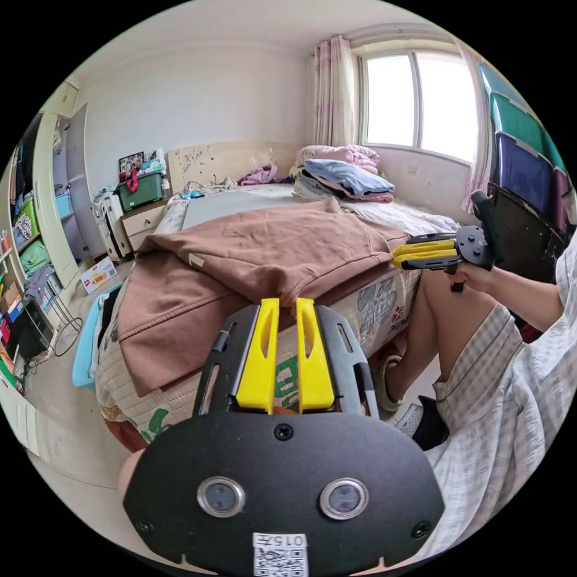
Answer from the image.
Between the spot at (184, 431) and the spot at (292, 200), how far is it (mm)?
1033 mm or so.
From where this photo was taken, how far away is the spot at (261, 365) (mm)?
The spot at (261, 365) sits about 73 mm away.
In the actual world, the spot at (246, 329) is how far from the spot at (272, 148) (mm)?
They're about 2931 mm apart.
